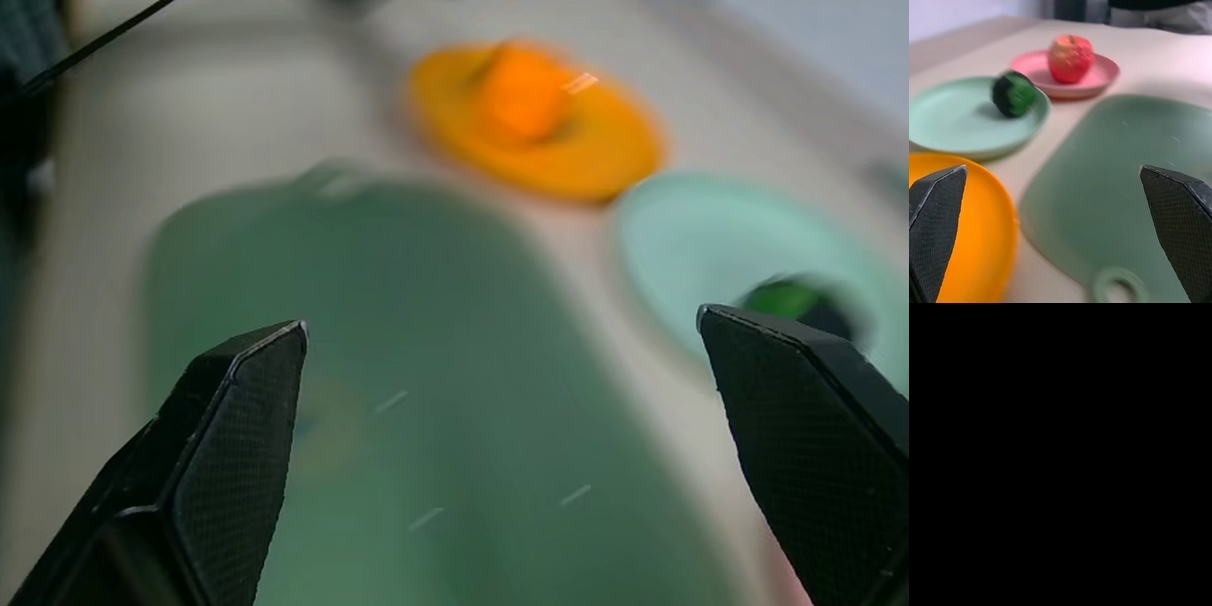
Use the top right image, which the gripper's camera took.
How much is the width of the apple at pixel (x=1069, y=58) (cm)? Number only. -> 8
Could you estimate how far the apple at pixel (x=1069, y=58) is from the camera (cm)? Number only. -> 38
